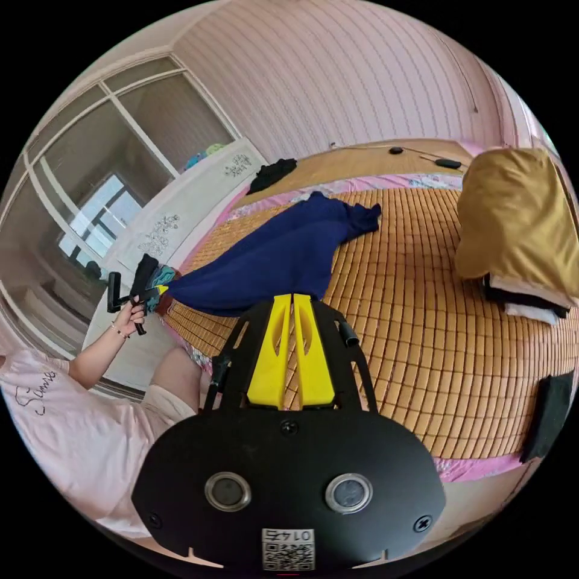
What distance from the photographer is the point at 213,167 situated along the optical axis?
105.3 centimetres

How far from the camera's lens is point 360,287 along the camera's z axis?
1.088ft

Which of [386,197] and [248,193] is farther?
[248,193]

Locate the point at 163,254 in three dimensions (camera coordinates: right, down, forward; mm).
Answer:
(-830, -268, 906)

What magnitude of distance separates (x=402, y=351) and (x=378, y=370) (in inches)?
1.99

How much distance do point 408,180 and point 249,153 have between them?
146.2 centimetres

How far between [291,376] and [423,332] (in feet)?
0.831

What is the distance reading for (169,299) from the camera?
2.279 feet

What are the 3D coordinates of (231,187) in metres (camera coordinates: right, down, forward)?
(-0.487, -0.896, 1.191)

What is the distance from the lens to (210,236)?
1014 millimetres

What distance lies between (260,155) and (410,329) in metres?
1.875

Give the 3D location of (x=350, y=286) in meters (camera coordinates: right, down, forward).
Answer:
(0.128, -0.019, 0.346)

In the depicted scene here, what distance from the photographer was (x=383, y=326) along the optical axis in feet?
0.881

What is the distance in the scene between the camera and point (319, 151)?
1.138 m

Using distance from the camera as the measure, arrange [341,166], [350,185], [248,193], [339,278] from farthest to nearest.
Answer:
1. [248,193]
2. [341,166]
3. [350,185]
4. [339,278]

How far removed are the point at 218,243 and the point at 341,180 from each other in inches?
28.10

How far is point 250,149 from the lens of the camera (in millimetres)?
1241

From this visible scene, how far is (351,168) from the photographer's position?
0.699m

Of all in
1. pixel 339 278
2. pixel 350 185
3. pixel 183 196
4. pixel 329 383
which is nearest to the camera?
pixel 329 383

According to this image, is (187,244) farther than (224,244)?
Yes

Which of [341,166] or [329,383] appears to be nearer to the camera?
[329,383]

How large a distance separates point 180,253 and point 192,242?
0.382ft

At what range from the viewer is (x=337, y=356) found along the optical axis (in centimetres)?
7.3
